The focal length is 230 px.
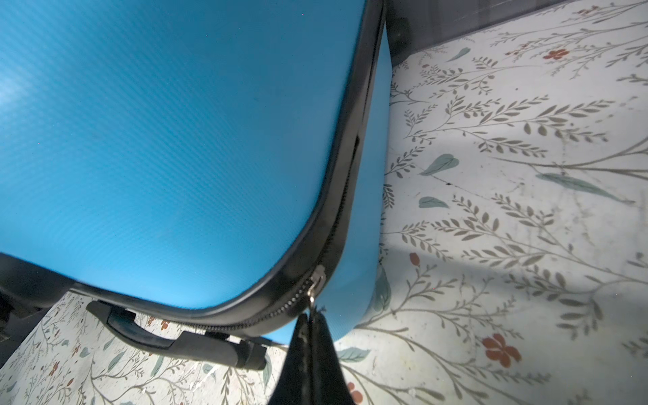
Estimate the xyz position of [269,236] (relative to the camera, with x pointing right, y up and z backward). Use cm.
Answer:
(-1.6, -1.3, -8.4)

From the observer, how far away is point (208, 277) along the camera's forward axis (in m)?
0.08

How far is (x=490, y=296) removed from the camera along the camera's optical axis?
136mm

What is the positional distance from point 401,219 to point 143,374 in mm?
310

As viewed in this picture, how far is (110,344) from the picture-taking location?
1.021 feet

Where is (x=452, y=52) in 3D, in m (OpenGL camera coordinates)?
(0.176, 0.171, -0.286)

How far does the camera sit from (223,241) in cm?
7.3

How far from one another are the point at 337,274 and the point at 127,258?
89 millimetres

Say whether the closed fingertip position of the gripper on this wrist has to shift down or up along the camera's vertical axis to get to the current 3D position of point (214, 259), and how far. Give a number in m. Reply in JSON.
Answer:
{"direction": "up", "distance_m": 0.031}

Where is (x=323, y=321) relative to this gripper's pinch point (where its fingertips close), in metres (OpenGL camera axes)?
(0.005, 0.007, 0.009)

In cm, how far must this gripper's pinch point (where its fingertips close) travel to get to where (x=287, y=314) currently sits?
1.1

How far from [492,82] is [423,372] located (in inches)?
9.90

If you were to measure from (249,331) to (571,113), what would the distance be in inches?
10.26

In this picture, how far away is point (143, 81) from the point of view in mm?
49

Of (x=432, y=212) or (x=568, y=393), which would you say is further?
(x=432, y=212)

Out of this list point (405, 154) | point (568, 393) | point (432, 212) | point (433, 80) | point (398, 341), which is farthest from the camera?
point (433, 80)

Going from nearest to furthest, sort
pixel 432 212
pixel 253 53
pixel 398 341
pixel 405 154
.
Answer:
1. pixel 253 53
2. pixel 398 341
3. pixel 432 212
4. pixel 405 154

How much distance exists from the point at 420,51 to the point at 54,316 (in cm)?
82.4

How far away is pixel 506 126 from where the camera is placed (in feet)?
0.63

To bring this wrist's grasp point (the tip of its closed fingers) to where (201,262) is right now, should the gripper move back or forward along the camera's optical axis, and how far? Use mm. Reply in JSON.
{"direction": "back", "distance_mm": 21}

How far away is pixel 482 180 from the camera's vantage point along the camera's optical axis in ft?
0.58

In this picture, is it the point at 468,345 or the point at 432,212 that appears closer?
the point at 468,345

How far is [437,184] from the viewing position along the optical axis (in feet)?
0.64

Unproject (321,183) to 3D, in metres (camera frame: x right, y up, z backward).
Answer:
(0.004, 0.006, -0.103)

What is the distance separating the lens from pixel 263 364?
17.7 cm

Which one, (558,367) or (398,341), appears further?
(398,341)

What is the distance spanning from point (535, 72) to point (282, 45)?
26.0 cm
